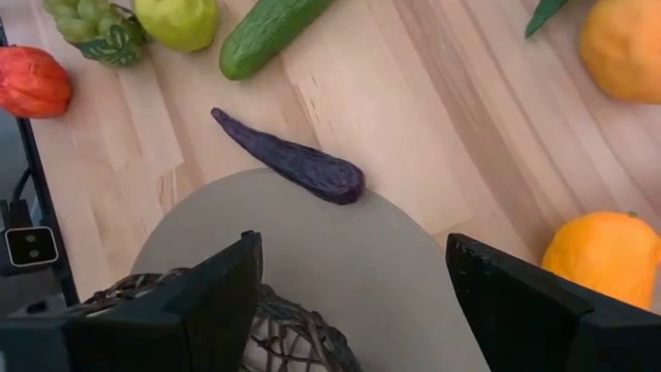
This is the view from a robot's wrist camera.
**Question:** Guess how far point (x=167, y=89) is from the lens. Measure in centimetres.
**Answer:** 36.2 centimetres

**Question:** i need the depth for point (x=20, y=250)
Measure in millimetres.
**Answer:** 353 millimetres

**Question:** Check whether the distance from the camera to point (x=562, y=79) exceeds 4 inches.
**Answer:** yes

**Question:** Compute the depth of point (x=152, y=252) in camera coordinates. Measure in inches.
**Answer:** 14.0 inches

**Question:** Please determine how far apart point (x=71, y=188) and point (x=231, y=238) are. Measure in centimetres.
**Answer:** 22.8 centimetres

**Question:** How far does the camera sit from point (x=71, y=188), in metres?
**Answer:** 0.397 metres

